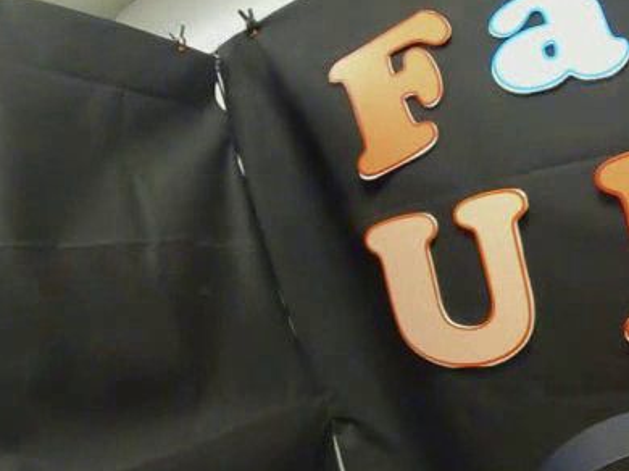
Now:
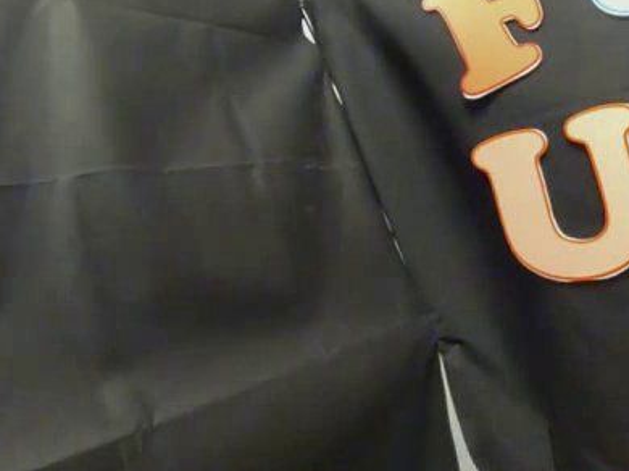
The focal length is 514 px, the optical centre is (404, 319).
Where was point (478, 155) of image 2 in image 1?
[371, 238]
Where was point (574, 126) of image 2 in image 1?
[464, 212]
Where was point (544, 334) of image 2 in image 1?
[437, 413]
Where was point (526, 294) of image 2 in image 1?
[418, 375]
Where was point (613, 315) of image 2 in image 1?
[501, 398]
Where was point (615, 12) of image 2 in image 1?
[514, 88]
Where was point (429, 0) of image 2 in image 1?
[336, 72]
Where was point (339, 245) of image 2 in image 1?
[230, 323]
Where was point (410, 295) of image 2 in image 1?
[302, 372]
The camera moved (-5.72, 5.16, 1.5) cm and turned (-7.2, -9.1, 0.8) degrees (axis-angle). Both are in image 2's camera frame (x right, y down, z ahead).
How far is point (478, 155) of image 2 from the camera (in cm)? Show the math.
Same point in image 1: (371, 238)
Lens distortion: too large to triangulate
Estimated depth ~ 94.6 cm
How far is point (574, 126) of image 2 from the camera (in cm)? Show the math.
Same point in image 1: (464, 212)
Lens distortion: too large to triangulate
Estimated depth ~ 78.3 cm
